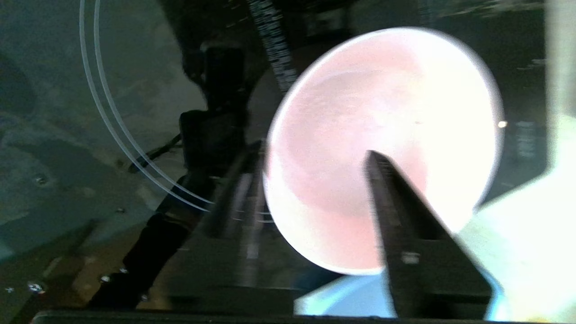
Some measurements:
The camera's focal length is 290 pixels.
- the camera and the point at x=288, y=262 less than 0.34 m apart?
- Yes.
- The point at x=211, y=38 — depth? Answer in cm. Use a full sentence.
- Looking through the camera, the point at x=211, y=38 is about 16.3 cm away.
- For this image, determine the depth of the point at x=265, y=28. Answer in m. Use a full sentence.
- The camera is separated from the point at x=265, y=28 by 0.168 m.
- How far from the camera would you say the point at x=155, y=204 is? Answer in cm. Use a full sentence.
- Seen from the camera, the point at x=155, y=204 lies at a depth of 19.1 cm.
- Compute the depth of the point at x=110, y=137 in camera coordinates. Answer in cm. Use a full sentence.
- The point at x=110, y=137 appears at a camera distance of 17.3 cm.
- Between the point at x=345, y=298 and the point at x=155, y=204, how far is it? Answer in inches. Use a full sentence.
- The point at x=155, y=204 and the point at x=345, y=298 sit about 6.3 in from each other.
